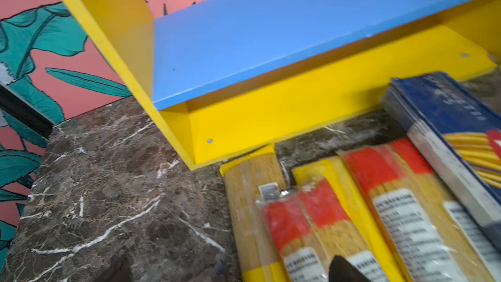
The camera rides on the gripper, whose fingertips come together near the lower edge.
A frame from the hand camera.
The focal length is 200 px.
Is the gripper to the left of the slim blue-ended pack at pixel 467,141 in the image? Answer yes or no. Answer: Yes.
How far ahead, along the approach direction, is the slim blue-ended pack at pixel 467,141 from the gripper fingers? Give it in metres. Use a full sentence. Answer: The slim blue-ended pack at pixel 467,141 lies ahead of the gripper tips, along the gripper axis, by 0.102 metres.
